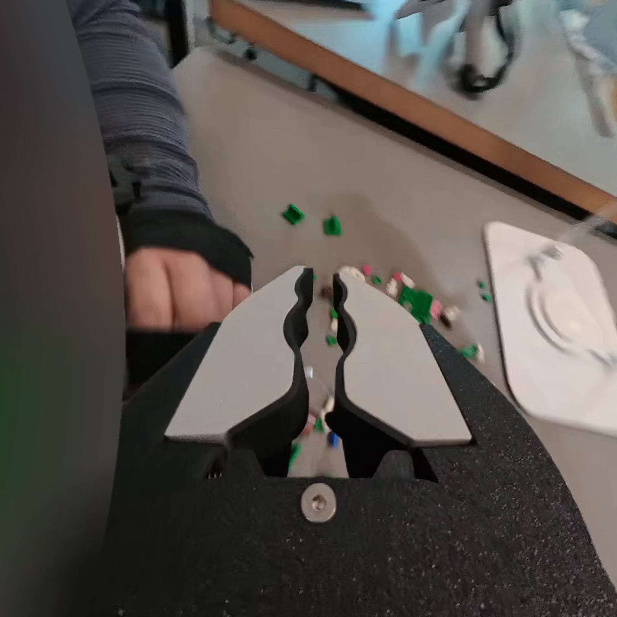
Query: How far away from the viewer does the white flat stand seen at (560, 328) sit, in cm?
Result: 31 cm
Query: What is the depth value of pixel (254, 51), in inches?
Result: 15 in
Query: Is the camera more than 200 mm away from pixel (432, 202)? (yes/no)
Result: yes
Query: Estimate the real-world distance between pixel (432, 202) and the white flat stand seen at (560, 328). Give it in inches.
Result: 8 in
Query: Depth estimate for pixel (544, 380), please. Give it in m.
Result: 0.29 m
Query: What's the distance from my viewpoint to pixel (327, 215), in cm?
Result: 31 cm
